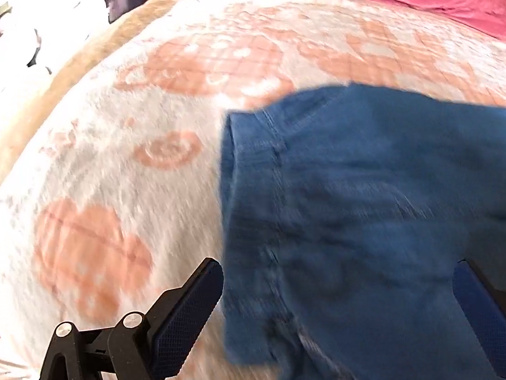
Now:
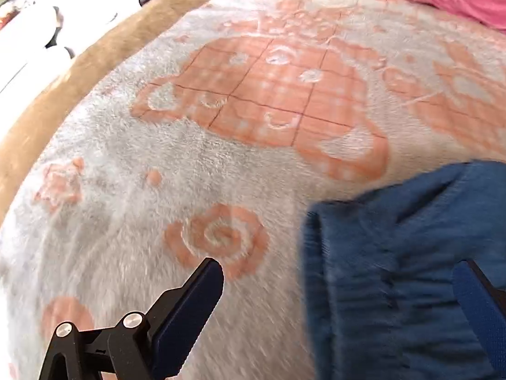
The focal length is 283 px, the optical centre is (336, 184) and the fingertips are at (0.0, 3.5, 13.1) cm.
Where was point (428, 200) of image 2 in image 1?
[310, 106]
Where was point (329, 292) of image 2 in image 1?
[234, 160]
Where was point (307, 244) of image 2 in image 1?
[224, 139]
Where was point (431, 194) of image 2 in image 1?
[312, 102]
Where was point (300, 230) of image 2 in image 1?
[221, 134]
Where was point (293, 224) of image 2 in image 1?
[218, 134]
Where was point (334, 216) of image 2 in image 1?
[240, 116]
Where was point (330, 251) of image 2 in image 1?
[236, 136]
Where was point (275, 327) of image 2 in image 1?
[198, 188]
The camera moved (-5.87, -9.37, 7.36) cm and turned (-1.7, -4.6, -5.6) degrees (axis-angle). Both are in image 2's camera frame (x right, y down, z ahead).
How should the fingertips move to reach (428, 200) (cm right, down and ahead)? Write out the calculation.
In image 1: (310, 106)
Lens distortion: small
Corrected for the turn = (310, 106) rotated by (1.7, 4.6, 5.6) degrees = (341, 96)
Shift in y = 96 − 200 = -104 px
Pixels from centre = 96 − 184 = -88 px
Depth = (focal length × move down − pixels from centre × move ahead) ÷ shift = (283 × (-9.37) − (-88) × 7.36) ÷ (-104) = (-2651.71 − (-647.68)) ÷ (-104) = -2004.03 ÷ (-104) = 19.3 cm
Right of the camera ≈ 6.5 cm
Down from the camera ≈ 1.1 cm
From the fingertips = (right, down, depth) − fingertips = (6.5, 1.1, 19.3) − (0.0, 3.5, 13.1) = (6.5, -2.4, 6.2) cm
Would the fingertips close on that exact spot? no
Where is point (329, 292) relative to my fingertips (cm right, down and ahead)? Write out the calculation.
In image 1: (234, 160)
Lens distortion: small
Corrected for the turn = (234, 160) rotated by (1.7, 4.6, 5.6) degrees = (262, 144)
Shift in y = 144 − 292 = -148 px
Pixels from centre = 144 − 184 = -40 px
Depth = (focal length × move down − pixels from centre × move ahead) ÷ shift = (283 × (-9.37) − (-40) × 7.36) ÷ (-148) = (-2651.71 − (-294.4)) ÷ (-148) = -2357.31 ÷ (-148) = 15.9 cm
Right of the camera ≈ -0.4 cm
Down from the camera ≈ 6.4 cm
From the fingertips = (right, down, depth) − fingertips = (-0.4, 6.4, 15.9) − (0.0, 3.5, 13.1) = (-0.4, 2.9, 2.8) cm
Would the fingertips close on that exact spot? no
